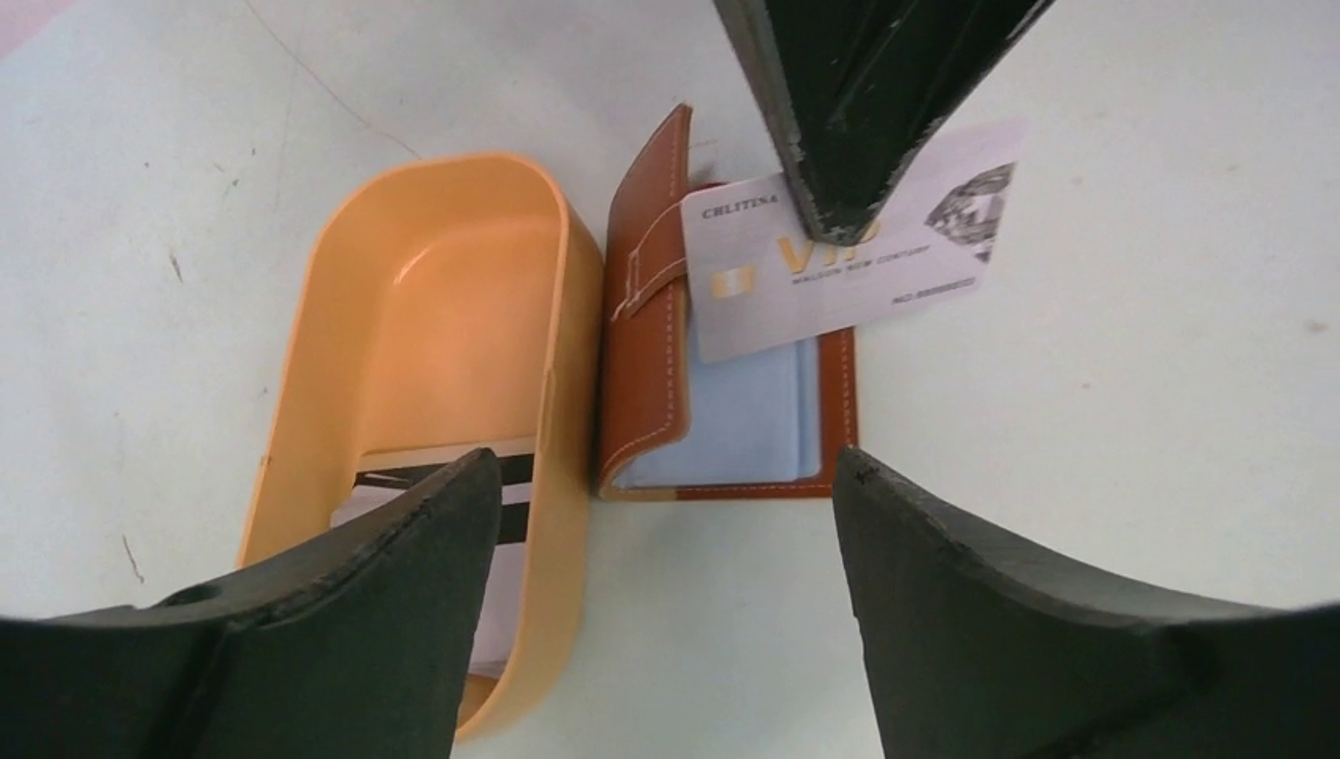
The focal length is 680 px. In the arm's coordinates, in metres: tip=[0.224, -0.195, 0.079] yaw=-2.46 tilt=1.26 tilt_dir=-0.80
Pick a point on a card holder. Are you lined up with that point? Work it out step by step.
Card holder: at (732, 427)
Going straight down, the gripper lands at: (731, 516)
Gap right in the picture: about 0.004 m
Gap up in the picture: about 0.027 m
Picture right, in the arm's axes = (cos(yaw), sin(yaw)) = (cos(-2.46), sin(-2.46)) = (-0.777, -0.630)
Picture up, in the arm's axes = (-sin(yaw), cos(yaw)) = (0.630, -0.777)
Move = gap right * picture right + gap up * picture up = 0.004 * (-0.777, -0.630) + 0.027 * (0.630, -0.777) = (0.014, -0.023) m
Target = tip + move = (0.224, -0.195) + (0.014, -0.023) = (0.238, -0.218) m
Distance to move = sqrt(0.014^2 + (-0.023)^2) = 0.027 m
Lined up (within 0.02 m)? 0.027 >= 0.02, so no
